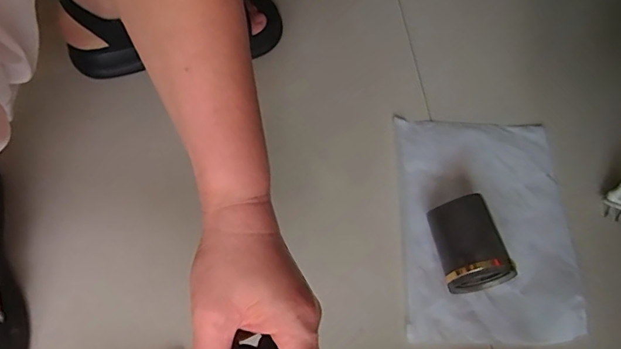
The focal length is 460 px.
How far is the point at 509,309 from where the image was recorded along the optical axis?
0.458m

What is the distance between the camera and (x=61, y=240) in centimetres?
48.1

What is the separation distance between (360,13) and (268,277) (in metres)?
0.443

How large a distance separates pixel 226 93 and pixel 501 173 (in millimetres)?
375

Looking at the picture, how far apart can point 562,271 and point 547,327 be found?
6.2 cm

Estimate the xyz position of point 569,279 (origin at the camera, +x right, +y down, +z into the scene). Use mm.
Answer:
(262, 106, 468)

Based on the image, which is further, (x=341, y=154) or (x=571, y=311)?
(x=341, y=154)

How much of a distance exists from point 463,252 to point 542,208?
12.4cm

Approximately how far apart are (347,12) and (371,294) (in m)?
0.354

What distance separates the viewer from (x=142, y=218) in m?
0.498

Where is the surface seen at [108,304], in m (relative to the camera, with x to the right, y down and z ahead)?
(-0.195, 0.126, 0.448)

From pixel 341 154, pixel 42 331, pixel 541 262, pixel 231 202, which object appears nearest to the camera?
pixel 231 202

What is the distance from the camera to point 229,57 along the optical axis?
0.276m

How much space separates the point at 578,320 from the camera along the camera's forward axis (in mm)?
447

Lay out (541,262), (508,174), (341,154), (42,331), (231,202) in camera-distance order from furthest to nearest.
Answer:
(341,154) → (508,174) → (541,262) → (42,331) → (231,202)

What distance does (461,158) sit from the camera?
53.4cm

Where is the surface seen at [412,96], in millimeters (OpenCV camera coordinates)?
(125, -95, 566)

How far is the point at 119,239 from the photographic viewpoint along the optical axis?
48.4 cm

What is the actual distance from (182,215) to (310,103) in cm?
22.3

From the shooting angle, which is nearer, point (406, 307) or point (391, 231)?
point (406, 307)

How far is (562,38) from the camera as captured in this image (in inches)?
44.26

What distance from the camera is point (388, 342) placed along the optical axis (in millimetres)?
440
